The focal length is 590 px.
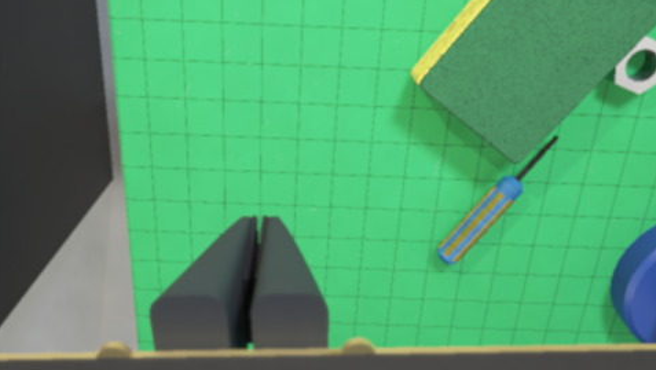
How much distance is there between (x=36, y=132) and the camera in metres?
0.871

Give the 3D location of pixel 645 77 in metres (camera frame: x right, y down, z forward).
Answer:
(0.162, -0.055, 0.307)

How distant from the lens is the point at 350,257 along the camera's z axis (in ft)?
1.170

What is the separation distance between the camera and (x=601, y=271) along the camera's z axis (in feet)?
1.200

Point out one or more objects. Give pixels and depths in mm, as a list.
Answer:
- nut [648, 70]: 308 mm
- screwdriver [486, 213]: 332 mm
- sponge [543, 35]: 277 mm

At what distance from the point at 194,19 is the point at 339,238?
14.8 cm

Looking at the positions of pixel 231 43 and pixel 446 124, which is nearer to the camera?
pixel 231 43

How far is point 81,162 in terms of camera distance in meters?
1.062

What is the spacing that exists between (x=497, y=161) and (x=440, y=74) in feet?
0.252

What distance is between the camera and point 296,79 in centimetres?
31.1

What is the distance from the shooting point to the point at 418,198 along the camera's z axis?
0.342m

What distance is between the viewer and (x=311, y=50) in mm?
305

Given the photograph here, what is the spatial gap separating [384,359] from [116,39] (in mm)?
270

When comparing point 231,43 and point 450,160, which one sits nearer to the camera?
point 231,43

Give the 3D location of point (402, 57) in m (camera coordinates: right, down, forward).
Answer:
(0.039, -0.067, 0.308)

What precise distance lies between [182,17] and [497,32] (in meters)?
0.155

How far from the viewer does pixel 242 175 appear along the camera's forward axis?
0.332 meters
